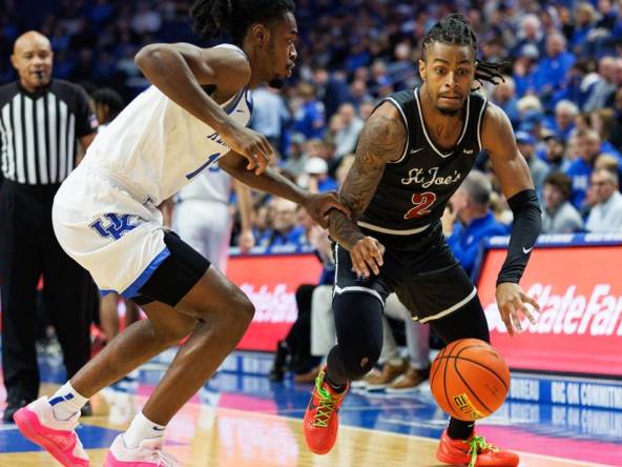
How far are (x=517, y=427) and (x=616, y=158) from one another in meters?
4.60

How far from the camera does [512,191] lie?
5197mm

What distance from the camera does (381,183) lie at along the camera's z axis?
5353 mm

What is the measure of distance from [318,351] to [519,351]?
1.97 m

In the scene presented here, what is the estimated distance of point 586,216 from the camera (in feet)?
33.7

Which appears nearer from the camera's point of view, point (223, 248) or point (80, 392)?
point (80, 392)

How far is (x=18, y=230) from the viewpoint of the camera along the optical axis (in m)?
7.11

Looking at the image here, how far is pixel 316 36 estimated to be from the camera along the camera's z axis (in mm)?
23301

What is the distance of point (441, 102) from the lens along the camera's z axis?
4987 millimetres

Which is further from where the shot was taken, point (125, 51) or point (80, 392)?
point (125, 51)

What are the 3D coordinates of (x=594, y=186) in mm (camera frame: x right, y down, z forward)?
(2471, -408, 9622)

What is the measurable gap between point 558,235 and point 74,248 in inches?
194

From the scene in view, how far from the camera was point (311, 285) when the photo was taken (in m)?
10.3

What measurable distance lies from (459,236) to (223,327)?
16.6 ft

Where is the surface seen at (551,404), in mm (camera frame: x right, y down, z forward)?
(1765, 1256, 8115)

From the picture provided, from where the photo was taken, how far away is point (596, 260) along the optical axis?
810 cm

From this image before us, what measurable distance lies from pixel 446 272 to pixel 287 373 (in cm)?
562

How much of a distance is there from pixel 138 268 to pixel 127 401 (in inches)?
161

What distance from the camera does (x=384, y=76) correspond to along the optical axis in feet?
62.8

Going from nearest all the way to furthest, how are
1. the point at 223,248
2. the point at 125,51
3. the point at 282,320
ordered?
the point at 223,248 → the point at 282,320 → the point at 125,51

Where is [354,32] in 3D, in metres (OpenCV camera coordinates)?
(0.89, -4.09, 22.52)

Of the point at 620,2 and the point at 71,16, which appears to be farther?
the point at 71,16

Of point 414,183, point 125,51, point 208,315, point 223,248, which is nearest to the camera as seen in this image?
point 208,315
